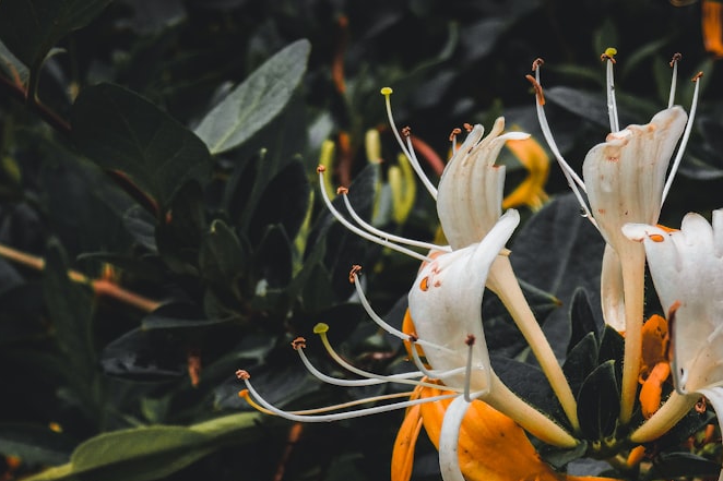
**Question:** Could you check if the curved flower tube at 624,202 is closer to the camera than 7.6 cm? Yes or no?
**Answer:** No

